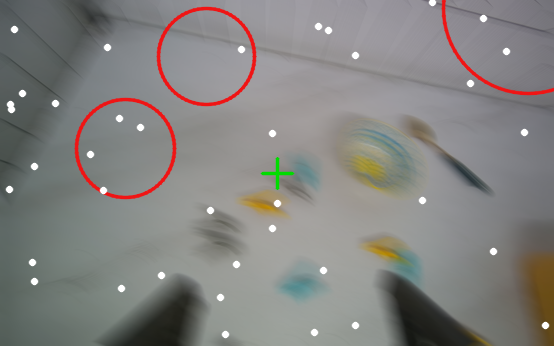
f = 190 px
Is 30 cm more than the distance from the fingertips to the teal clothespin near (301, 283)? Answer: Yes
